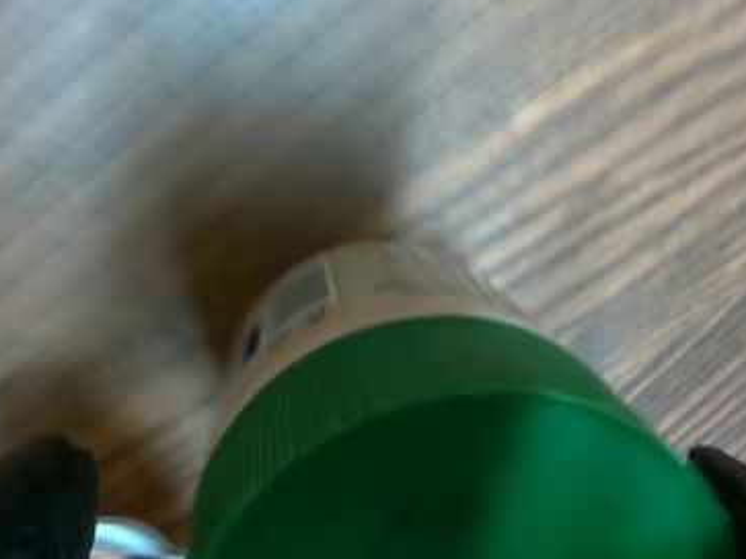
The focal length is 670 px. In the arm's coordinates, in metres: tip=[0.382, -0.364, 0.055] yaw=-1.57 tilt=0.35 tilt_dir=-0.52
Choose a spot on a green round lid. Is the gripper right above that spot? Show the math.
Green round lid: at (440, 473)
Spot straight below the gripper: (371, 476)
Error right in the image ≈ 0.002 m
Error up in the image ≈ 0.014 m
Image right, in the arm's axes = (cos(yaw), sin(yaw)) = (cos(-1.57), sin(-1.57)) = (0.001, -1.000)
Image up, in the arm's axes = (-sin(yaw), cos(yaw)) = (1.000, 0.001)
Move = error right × image right + error up × image up = 0.002 × (0.001, -1.000) + 0.014 × (1.000, 0.001) = (0.014, -0.002) m
New position = tip + move = (0.382, -0.364) + (0.014, -0.002) = (0.396, -0.366) m
Distance to move = √(0.014² + (-0.002)²) = 0.014 m
Lined up (within 0.02 m)? 0.014 < 0.02, so yes
